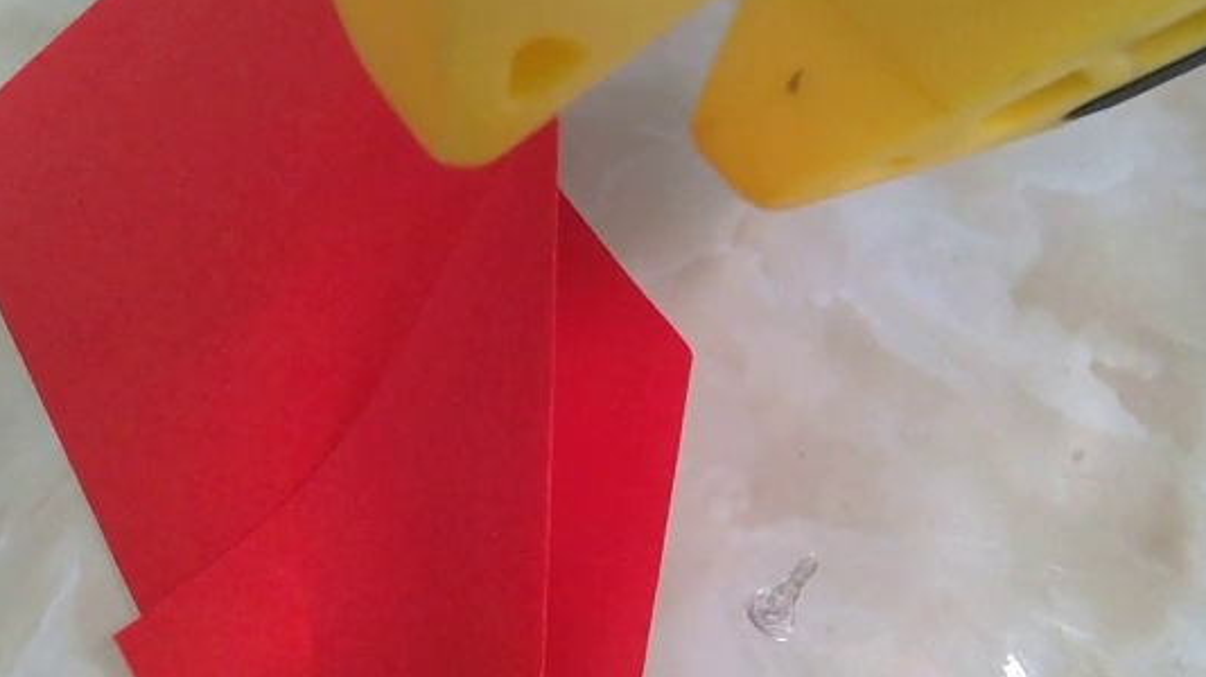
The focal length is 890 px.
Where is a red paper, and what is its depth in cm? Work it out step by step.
Pixel: (299, 335)
Edges: (129, 582), (625, 277)
Span in the image = √((625 - 129)² + (582 - 277)²) = 582 px
True span ≈ 9.3 cm
Distance = focal length · true span / span in the image = 890 · 9.3 / 582 = 14.2 cm
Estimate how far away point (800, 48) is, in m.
0.081
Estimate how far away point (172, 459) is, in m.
0.132
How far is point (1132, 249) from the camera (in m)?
0.161
